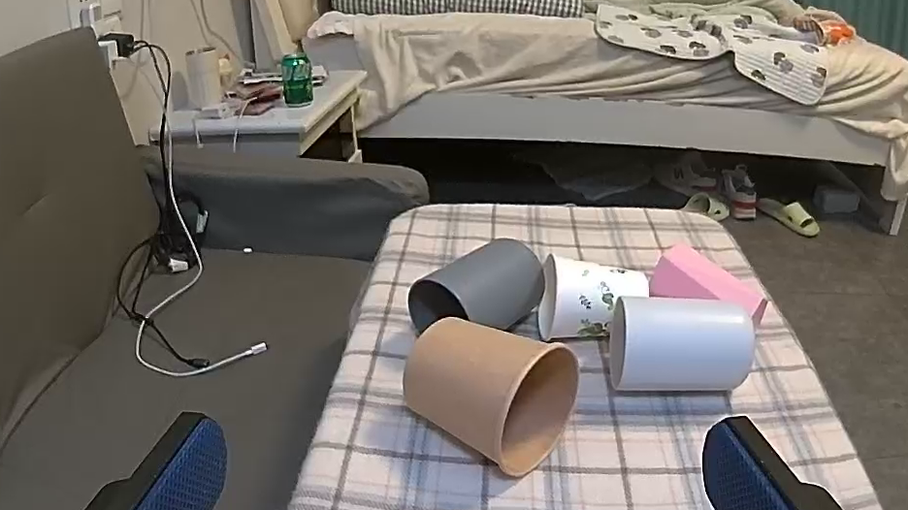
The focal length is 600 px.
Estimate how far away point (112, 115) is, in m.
0.895
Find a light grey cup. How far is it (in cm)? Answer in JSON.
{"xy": [492, 285], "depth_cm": 46.9}
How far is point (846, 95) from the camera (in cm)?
147.6
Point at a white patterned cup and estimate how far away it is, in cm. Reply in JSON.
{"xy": [578, 290], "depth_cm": 46.0}
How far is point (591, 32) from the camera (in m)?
1.579
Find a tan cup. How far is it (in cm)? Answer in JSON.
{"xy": [497, 391], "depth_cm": 33.6}
